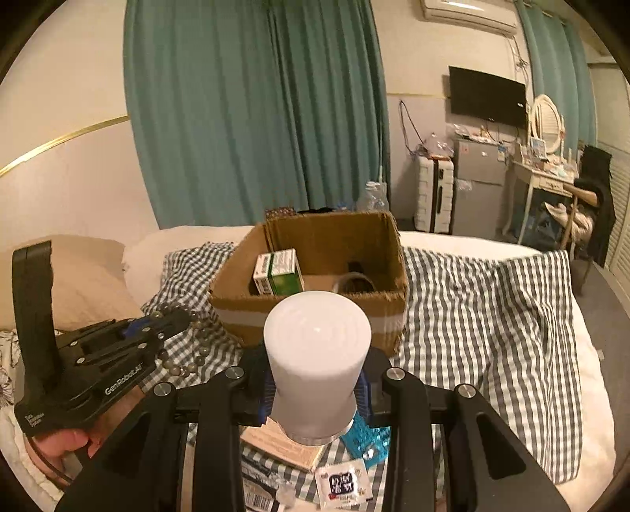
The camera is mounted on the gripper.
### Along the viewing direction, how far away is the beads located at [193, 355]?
About 40 cm.

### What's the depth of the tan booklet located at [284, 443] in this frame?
About 24 cm.

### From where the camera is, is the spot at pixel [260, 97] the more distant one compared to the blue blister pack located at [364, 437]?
Yes.

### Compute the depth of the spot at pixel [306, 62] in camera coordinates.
About 167 cm.

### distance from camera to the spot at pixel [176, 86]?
About 85 cm.

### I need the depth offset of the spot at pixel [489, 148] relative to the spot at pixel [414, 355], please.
About 91 cm.

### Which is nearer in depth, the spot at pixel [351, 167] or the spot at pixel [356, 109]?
The spot at pixel [356, 109].

